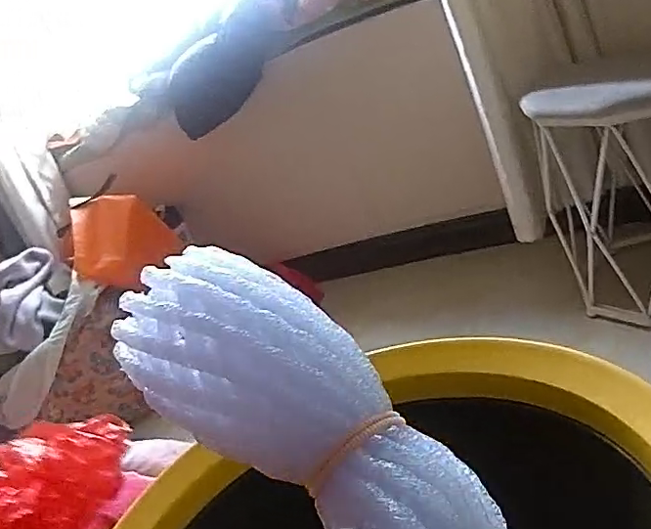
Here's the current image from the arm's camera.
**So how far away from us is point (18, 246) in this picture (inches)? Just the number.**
72.2

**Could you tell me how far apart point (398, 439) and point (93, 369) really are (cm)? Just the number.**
148.1

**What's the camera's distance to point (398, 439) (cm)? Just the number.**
12.4

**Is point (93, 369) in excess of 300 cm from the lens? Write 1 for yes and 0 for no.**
0

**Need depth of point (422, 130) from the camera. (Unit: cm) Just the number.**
139.8

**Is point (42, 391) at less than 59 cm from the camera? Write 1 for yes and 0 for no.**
0

